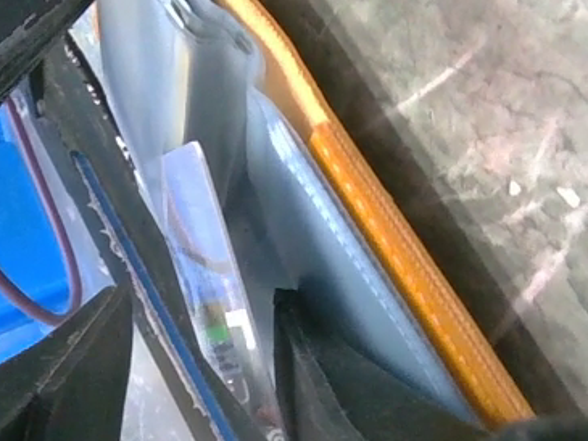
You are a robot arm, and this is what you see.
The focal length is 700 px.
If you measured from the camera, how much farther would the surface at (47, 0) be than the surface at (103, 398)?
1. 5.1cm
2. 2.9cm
1.
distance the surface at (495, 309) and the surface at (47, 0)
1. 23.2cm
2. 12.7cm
2.
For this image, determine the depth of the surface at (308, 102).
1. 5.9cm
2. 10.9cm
2.
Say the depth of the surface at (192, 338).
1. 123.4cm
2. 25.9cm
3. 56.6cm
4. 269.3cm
2.
